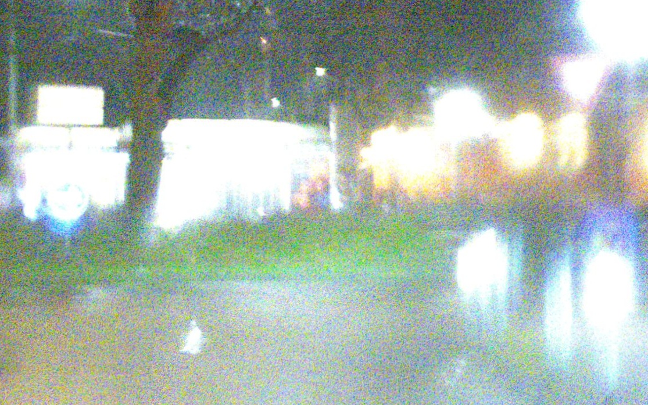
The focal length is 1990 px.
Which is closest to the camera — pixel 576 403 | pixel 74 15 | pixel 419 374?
pixel 576 403

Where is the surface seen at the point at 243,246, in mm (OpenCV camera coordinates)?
(-1302, 716, 32445)

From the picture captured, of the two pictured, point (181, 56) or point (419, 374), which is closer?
point (419, 374)

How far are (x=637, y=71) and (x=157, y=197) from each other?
36.4 feet

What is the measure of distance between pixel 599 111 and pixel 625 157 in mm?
608

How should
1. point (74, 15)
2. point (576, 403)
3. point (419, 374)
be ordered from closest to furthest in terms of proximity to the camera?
point (576, 403)
point (419, 374)
point (74, 15)

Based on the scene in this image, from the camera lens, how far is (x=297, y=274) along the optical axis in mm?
31573

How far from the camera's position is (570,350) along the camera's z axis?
16368 millimetres

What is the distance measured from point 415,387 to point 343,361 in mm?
2056

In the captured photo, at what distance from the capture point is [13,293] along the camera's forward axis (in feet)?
105

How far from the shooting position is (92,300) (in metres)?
31.9

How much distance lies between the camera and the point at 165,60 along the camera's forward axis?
31947 mm

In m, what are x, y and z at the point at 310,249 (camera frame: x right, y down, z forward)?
(-0.22, 0.76, 32.11)

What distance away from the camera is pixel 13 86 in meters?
31.7

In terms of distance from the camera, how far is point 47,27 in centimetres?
3170

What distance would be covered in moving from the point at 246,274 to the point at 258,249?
627 mm

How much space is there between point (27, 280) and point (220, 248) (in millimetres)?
3110

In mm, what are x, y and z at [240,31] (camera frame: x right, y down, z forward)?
(-1607, -3268, 38298)

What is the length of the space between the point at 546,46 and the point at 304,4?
1304 centimetres

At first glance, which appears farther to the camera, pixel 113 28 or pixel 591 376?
pixel 113 28

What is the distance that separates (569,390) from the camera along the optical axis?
13.7m

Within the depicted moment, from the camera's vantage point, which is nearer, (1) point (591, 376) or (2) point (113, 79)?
(1) point (591, 376)

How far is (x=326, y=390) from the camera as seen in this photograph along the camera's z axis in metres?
14.0
